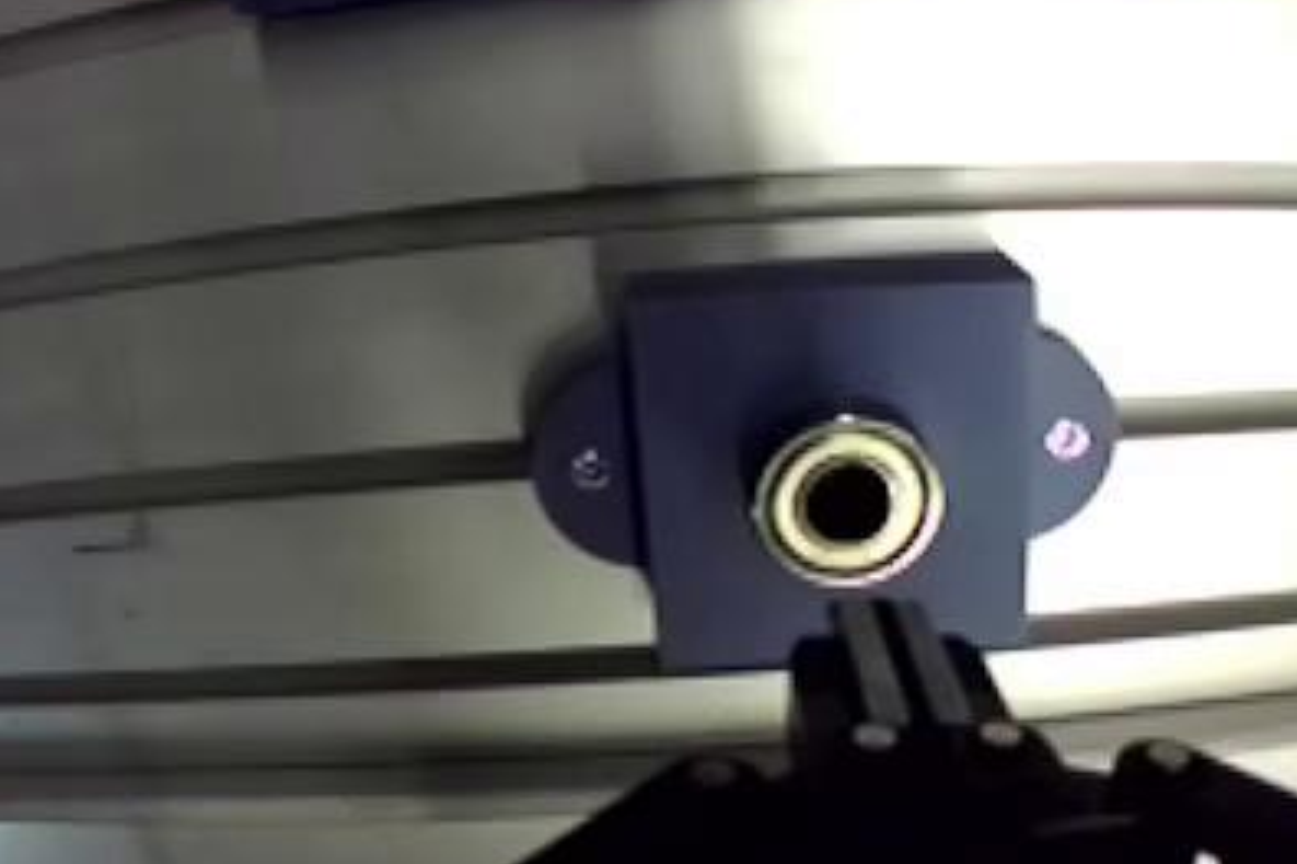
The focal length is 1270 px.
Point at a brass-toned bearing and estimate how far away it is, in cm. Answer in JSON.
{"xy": [848, 451], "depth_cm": 22.3}
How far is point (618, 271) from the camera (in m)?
0.24
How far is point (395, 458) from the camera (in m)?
0.26
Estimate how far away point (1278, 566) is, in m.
0.27
